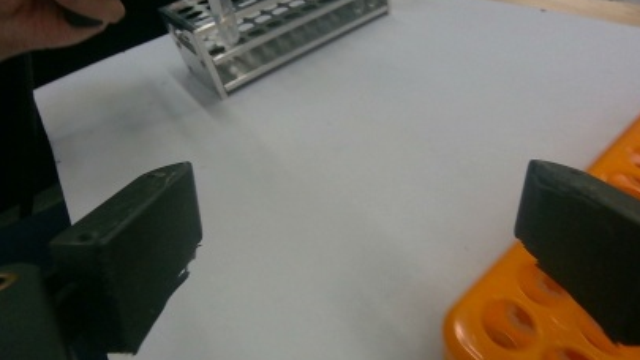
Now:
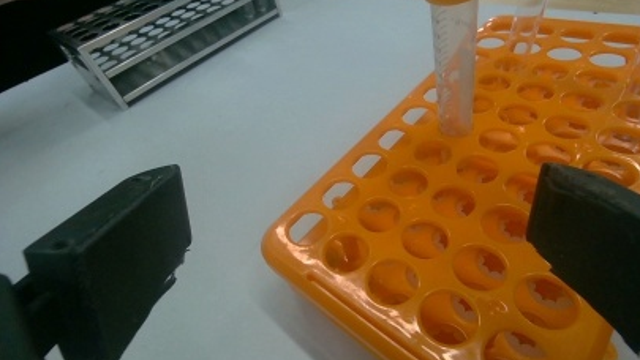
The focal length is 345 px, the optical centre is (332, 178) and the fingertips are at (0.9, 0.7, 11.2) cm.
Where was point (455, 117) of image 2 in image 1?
out of view
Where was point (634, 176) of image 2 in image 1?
out of view
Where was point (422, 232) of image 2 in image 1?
out of view
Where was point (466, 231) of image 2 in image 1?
out of view
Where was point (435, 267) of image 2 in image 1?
out of view
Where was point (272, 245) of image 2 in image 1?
[462, 336]
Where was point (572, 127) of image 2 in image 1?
out of view
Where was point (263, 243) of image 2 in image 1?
[445, 328]
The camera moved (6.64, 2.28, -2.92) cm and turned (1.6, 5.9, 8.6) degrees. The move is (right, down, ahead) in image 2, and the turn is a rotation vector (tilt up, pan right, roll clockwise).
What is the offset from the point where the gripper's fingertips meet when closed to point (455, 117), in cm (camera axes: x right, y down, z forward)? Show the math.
In image 1: out of view, so can't triangulate
Depth: about 16.4 cm
Right of the camera = (x - centre x) * depth / focal length = (455 - 332) * 16.4 / 345 = 5.8 cm
Down from the camera = (y - centre y) * depth / focal length = (117 - 178) * 16.4 / 345 = -2.9 cm
Offset = (right, down, depth) - fingertips = (5.8, -2.9, 16.4) - (0.9, 0.7, 11.2) = (4.9, -3.6, 5.2) cm
Between the fingers? no
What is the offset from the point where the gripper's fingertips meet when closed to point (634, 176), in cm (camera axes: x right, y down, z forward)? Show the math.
In image 1: out of view, so can't triangulate
Depth: about 13.7 cm
Right of the camera = (x - centre x) * depth / focal length = (634 - 332) * 13.7 / 345 = 12.0 cm
Down from the camera = (y - centre y) * depth / focal length = (176 - 178) * 13.7 / 345 = -0.1 cm
Offset = (right, down, depth) - fingertips = (12.0, -0.1, 13.7) - (0.9, 0.7, 11.2) = (11.1, -0.8, 2.5) cm
Between the fingers? no
